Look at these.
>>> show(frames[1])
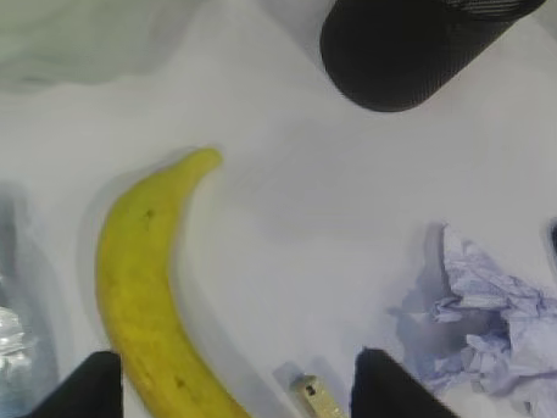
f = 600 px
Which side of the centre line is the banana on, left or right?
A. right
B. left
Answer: B
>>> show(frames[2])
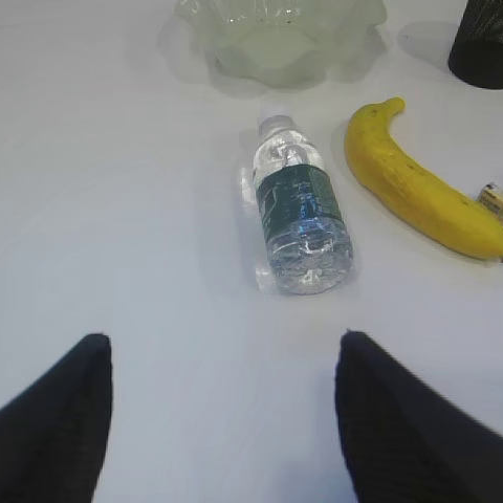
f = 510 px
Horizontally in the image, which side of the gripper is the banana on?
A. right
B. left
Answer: A
